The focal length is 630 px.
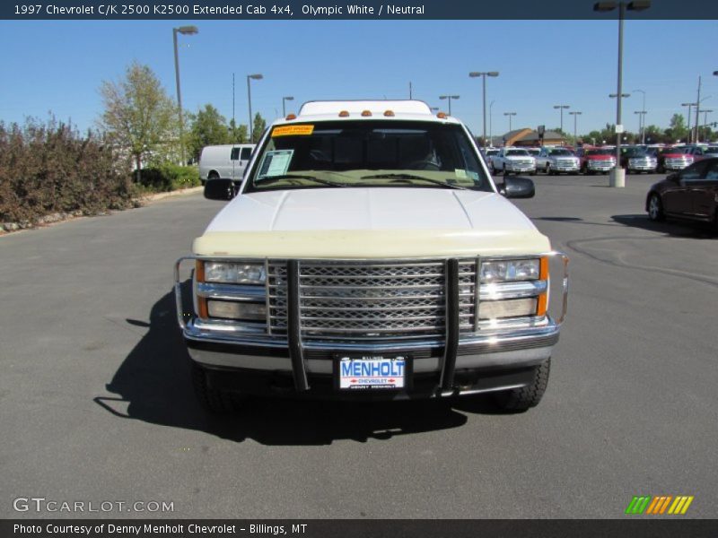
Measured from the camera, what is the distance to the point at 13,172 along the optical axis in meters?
15.3

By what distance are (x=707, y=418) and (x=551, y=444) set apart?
3.81ft

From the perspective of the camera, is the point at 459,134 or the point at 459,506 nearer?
the point at 459,506

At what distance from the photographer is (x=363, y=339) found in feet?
11.2

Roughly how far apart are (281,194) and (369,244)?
4.47 ft

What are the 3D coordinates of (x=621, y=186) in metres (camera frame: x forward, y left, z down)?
(26.38, -11.01, -3.48)

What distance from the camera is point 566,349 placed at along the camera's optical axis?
18.4ft

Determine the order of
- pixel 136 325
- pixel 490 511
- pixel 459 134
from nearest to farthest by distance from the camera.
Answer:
pixel 490 511
pixel 459 134
pixel 136 325

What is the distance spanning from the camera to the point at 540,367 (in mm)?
4031

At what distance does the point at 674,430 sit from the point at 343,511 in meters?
2.22

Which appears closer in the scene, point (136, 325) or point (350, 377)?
point (350, 377)

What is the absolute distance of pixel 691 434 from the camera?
3.89m

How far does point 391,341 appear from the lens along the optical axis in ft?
11.2

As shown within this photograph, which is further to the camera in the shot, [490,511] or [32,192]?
[32,192]

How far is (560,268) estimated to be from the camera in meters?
9.42

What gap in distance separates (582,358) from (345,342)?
2792 mm

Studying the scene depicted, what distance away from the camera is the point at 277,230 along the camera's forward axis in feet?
11.5

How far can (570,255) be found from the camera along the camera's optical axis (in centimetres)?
1054

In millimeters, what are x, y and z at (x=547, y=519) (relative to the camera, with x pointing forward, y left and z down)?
(3059, -915, 1220)

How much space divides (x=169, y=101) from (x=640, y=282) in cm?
2178

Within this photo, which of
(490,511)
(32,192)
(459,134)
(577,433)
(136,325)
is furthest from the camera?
(32,192)

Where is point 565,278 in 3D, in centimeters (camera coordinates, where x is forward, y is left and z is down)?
(374, -123, 6)

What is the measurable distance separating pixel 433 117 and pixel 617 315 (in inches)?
122
